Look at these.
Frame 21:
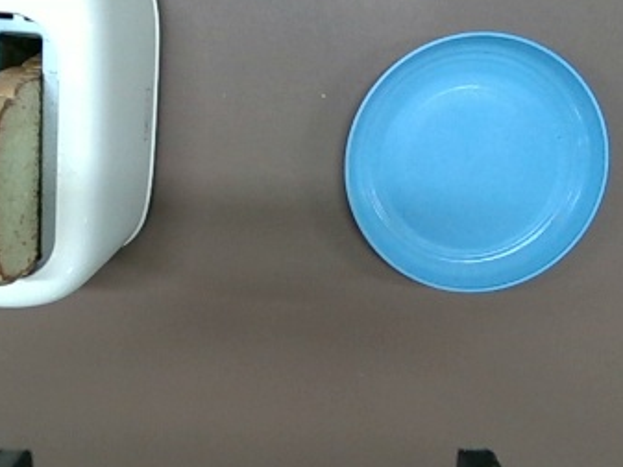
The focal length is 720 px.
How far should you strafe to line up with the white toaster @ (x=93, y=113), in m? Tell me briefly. About 0.103 m left, I think.
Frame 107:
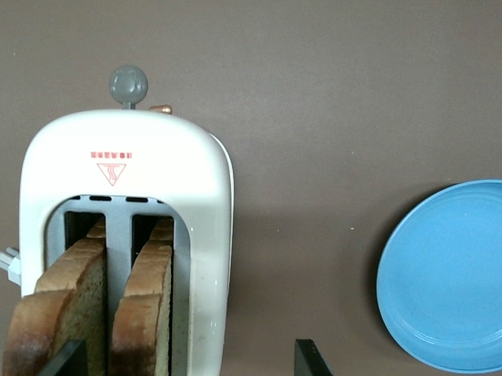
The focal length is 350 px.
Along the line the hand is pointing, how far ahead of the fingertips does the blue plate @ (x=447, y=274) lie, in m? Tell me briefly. Close to 0.199 m.
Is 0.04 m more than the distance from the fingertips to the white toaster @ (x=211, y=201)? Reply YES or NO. NO
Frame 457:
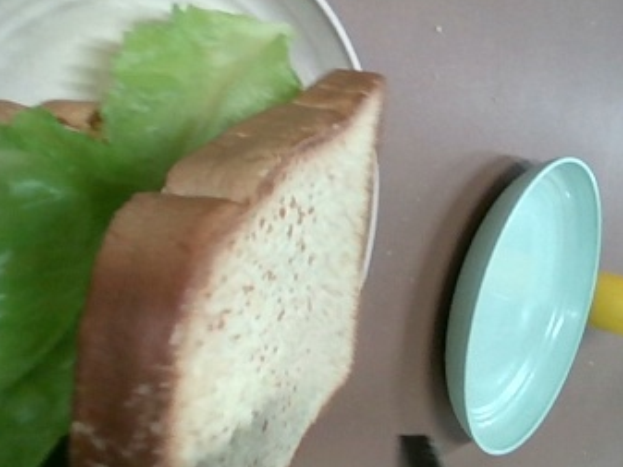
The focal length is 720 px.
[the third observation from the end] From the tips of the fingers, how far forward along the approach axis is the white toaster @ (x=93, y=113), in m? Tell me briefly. Around 0.249 m forward.
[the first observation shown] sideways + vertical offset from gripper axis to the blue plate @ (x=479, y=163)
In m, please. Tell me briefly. Jog 0.155 m right and 0.052 m up.
